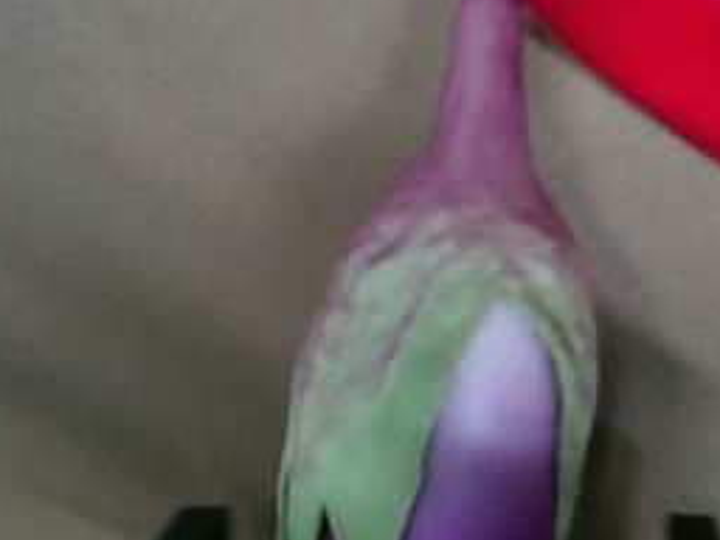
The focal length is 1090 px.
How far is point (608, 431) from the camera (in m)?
0.158
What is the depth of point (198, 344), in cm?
15.7
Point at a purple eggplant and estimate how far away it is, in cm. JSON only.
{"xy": [440, 417], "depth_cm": 11.8}
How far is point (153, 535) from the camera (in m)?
0.165
